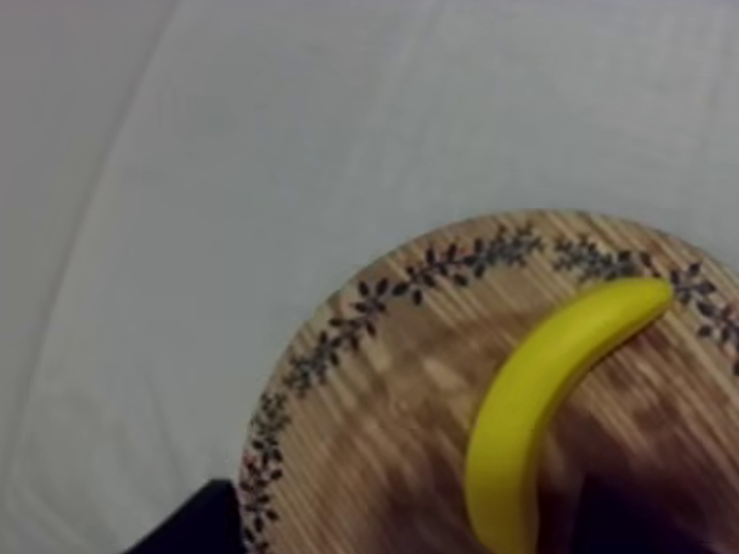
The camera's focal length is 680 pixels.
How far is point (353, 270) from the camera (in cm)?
39.3
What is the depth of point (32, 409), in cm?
48.3
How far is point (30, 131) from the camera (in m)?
0.39
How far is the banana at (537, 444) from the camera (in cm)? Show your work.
Physical span ≈ 14.1 cm
Opposite edges: (492, 552), (605, 283)
Apparent span = sqrt((605 - 492)^2 + (552 - 283)^2) = 292 px
Depth = focal length * physical span / apparent span = 680 * 14.1 / 292 = 32.8 cm
